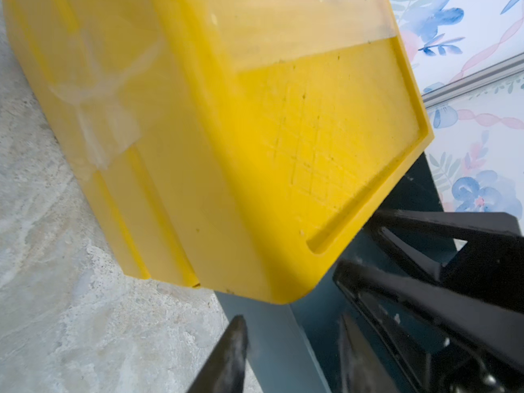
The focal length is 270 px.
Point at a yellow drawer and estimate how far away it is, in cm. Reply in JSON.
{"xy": [208, 50], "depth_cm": 7.4}
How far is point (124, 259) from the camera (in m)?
0.220
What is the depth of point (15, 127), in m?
0.212
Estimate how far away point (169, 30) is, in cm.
7.1
